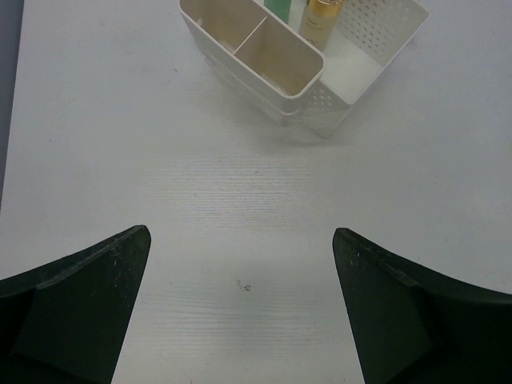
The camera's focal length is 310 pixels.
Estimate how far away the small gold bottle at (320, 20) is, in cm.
32.9
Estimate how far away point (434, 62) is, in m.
0.378
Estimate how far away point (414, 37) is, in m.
0.382
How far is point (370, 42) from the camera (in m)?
0.349
